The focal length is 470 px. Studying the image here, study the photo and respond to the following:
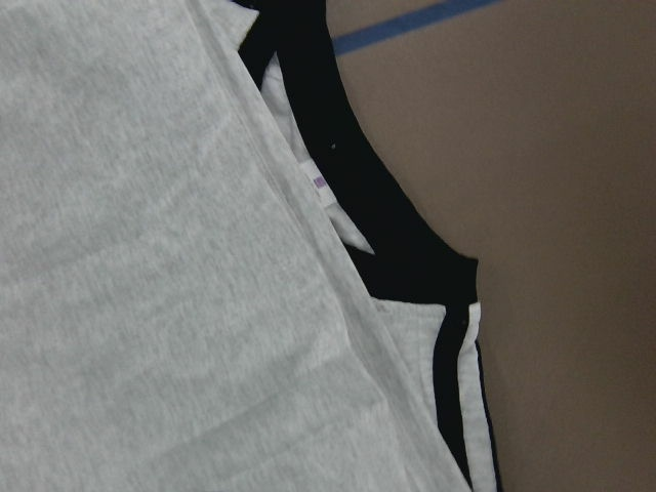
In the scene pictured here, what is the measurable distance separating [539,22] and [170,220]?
209mm

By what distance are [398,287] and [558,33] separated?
0.150 metres

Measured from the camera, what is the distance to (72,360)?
0.230 metres

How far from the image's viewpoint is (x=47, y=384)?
0.230m

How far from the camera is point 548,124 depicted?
0.759 feet

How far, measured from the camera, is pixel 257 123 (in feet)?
0.772

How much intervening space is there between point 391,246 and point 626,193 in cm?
11.6

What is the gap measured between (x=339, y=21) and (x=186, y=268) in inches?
5.74

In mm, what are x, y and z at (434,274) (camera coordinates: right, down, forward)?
(50, 14, 226)

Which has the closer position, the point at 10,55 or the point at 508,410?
the point at 508,410

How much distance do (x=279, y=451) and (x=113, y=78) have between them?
0.201 metres

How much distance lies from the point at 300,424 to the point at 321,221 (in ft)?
0.318

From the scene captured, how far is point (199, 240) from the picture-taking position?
0.233m

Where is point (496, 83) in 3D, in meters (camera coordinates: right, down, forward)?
(0.083, -0.079, 0.234)

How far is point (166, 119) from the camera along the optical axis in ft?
0.781

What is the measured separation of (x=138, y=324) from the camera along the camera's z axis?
0.231 meters

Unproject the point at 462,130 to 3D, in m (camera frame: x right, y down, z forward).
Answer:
(0.065, -0.056, 0.233)

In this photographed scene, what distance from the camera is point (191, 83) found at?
0.238 m

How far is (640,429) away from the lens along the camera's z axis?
0.218 m
